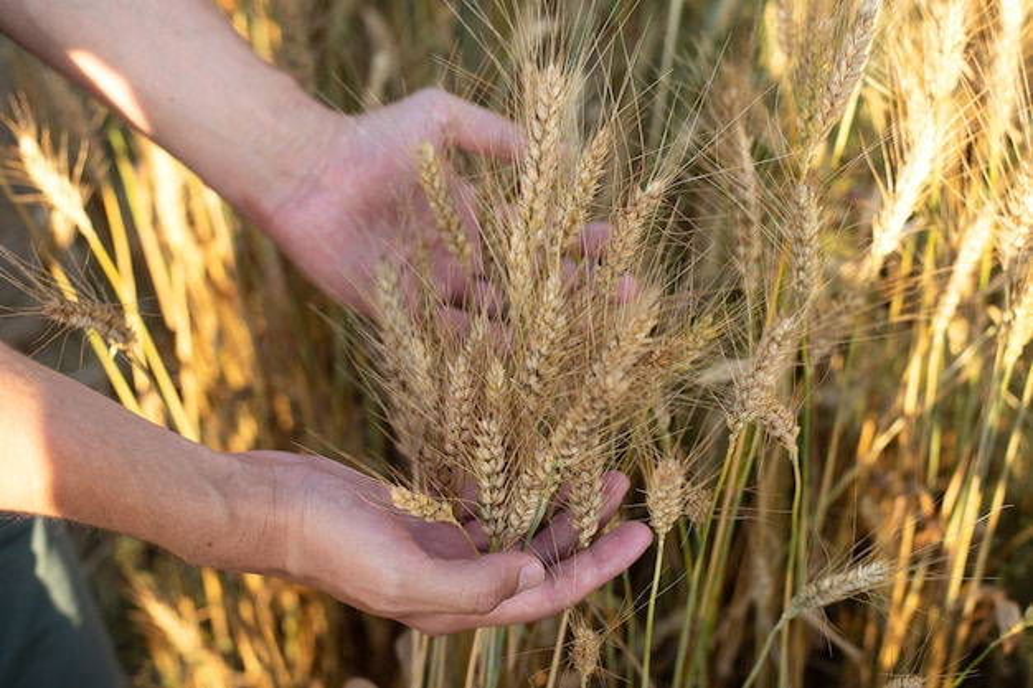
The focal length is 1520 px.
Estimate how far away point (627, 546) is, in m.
0.743
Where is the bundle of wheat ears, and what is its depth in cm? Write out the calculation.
Pixel: (545, 322)
Opposite edges: (495, 545), (580, 65)
Size in pixels = √((580 − 495)² + (545 − 65)²) = 487 px
Actual size ≈ 23.0 cm
Depth = focal length × actual size / size in pixels = 1520 × 23.0 / 487 = 71.8 cm
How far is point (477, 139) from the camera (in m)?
0.914
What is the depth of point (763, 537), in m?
0.900
